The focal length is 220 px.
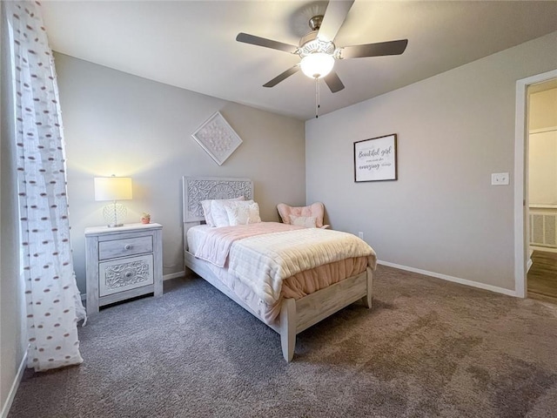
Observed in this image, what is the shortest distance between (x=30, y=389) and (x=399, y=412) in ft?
6.77

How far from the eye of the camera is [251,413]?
1155mm

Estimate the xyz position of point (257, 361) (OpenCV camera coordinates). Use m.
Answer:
(-0.14, 1.03, 1.51)

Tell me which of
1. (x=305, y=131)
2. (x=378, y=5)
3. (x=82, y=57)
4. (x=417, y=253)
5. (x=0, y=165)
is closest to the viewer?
(x=0, y=165)

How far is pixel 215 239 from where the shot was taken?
91.4 inches

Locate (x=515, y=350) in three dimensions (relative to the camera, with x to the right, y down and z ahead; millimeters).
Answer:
(1664, 992, 1569)

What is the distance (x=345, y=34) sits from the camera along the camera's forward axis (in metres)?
2.06

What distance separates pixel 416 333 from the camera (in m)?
1.79

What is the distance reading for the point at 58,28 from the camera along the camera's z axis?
1.98 meters

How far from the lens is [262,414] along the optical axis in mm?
1148

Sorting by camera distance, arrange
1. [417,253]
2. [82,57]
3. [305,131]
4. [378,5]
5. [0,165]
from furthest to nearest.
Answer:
[305,131]
[417,253]
[82,57]
[378,5]
[0,165]

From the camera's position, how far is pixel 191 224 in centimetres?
319

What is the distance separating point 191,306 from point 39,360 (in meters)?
1.08

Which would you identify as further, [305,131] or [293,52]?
[305,131]

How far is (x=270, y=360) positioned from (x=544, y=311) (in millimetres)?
2554

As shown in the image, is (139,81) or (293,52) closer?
(293,52)

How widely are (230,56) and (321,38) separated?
1101 mm

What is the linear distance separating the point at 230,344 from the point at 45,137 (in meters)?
1.89

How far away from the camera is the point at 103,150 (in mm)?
2578

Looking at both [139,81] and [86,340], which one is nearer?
[86,340]

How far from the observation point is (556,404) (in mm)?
1175

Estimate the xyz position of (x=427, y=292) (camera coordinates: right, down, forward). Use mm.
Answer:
(1670, 930, 2502)

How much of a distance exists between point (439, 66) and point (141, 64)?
11.3 feet
